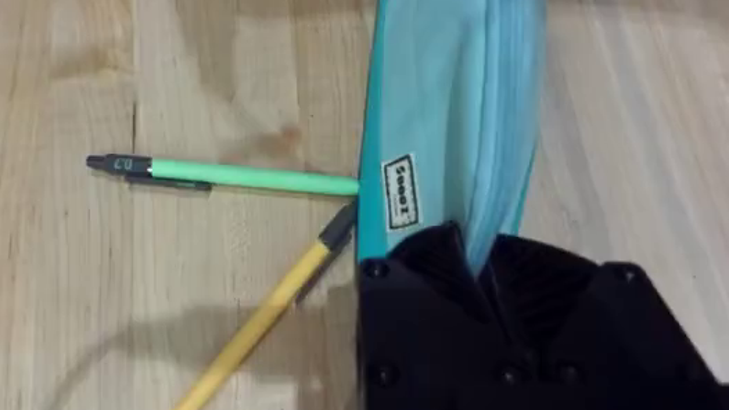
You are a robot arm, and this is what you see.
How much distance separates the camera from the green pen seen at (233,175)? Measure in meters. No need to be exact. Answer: 0.26 m
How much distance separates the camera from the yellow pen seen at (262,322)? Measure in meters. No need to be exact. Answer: 0.24 m
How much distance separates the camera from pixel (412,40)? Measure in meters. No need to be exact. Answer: 0.23 m
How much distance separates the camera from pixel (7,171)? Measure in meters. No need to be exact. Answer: 0.26 m
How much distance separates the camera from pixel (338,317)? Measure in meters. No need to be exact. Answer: 0.25 m
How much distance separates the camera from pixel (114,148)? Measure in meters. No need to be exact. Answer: 0.27 m
